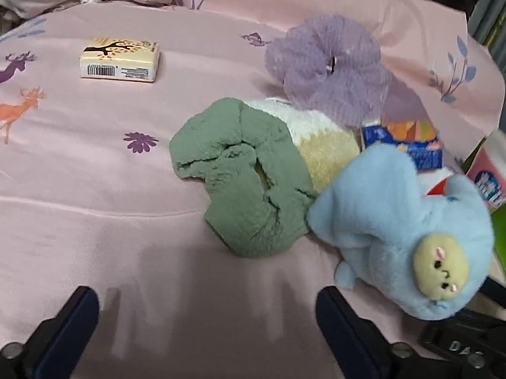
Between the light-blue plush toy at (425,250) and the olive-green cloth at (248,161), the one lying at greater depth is the olive-green cloth.
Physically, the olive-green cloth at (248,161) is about 3.8 inches in length.
